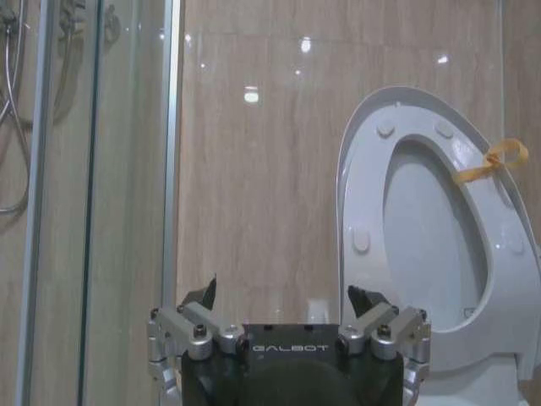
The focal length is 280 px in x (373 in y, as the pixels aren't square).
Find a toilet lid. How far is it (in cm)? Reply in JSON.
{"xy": [445, 249], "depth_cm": 55.9}
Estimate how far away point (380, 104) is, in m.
0.62
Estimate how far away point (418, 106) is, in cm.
61.0
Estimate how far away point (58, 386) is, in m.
0.35
